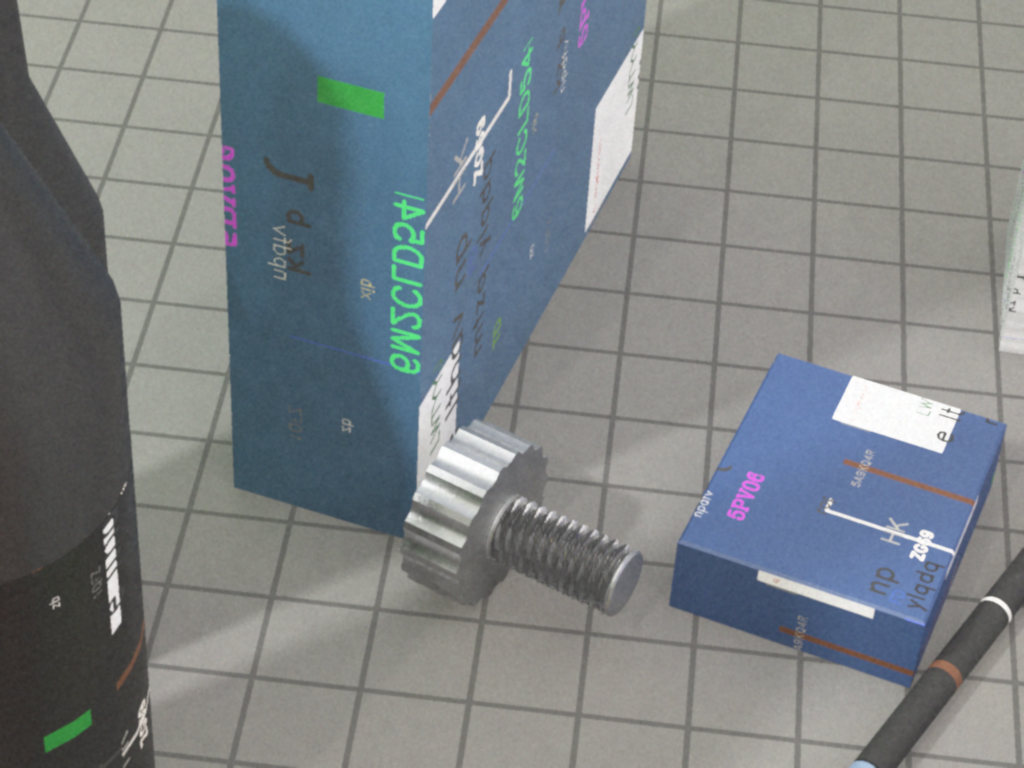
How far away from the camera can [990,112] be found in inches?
34.25

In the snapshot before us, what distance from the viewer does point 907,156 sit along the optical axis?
84.9cm

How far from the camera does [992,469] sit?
71.2cm

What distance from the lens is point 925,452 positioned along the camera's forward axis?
70.2cm

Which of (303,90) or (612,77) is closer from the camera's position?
(303,90)

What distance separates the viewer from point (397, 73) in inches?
23.50

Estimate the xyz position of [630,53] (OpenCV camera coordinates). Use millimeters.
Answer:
(38, -106, 796)

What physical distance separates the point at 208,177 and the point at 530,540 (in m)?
0.219

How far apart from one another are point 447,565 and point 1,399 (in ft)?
0.729

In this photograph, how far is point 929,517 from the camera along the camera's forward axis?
68.2cm

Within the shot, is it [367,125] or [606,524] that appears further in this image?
[606,524]

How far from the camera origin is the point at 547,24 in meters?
0.686

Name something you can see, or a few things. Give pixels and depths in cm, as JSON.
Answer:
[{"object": "bolt", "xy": [506, 527], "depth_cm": 66.8}]

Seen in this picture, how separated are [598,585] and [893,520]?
0.283ft

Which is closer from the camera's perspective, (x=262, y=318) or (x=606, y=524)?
(x=262, y=318)

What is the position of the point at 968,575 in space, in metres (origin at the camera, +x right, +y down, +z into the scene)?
(0.129, 0.054, 0.704)

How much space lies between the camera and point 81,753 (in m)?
0.528

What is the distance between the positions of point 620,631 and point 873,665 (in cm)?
6.9
